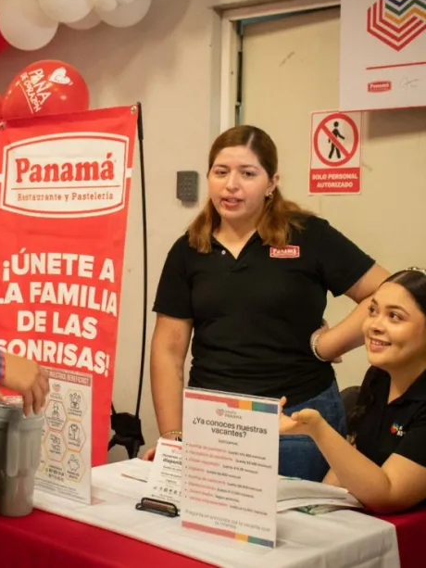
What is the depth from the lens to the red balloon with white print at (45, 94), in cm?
302.5
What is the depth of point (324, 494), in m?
1.557
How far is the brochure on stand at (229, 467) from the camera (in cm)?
135.2
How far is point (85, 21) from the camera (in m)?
3.520
